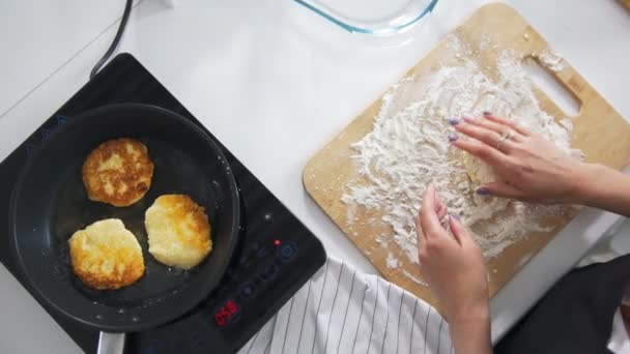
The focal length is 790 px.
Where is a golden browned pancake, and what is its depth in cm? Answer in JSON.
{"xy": [106, 255], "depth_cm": 90.9}
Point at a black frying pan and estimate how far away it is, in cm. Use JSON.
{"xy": [74, 210], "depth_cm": 93.7}
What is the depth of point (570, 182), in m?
0.981
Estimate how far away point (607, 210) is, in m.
0.992
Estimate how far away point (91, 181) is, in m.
0.928
